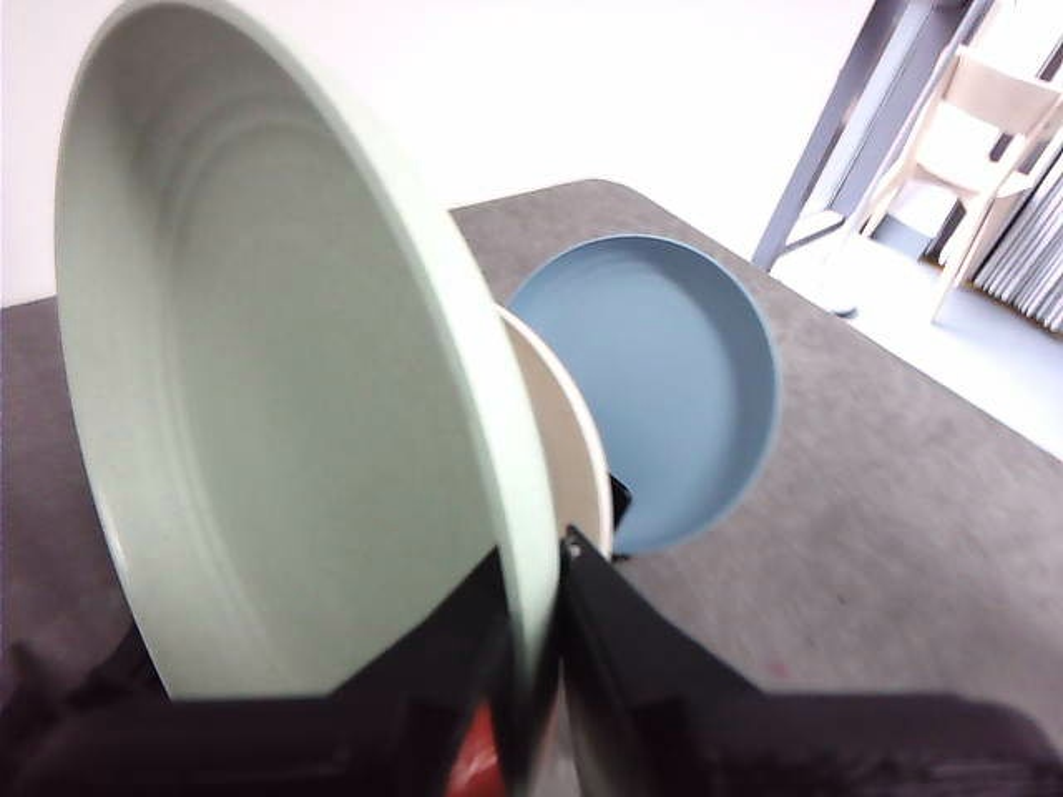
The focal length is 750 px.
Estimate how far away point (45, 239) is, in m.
0.551
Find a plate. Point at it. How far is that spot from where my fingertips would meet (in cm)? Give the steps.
Where the fingertips would meet: at (543, 551), depth ≈ 13.3 cm
Plate: at (661, 341), depth ≈ 49.2 cm
Forward = object depth - fingertip depth = 49.2 - 13.3 = 35.9 cm
Right of the fingertips ≈ 7.7 cm
Down from the fingertips ≈ -6.5 cm
Distance = √(forward² + right² + down²) = √(35.9² + 7.7² + (-6.5)²) = 37.3 cm
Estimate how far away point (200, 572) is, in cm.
23.1
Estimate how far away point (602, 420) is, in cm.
50.1
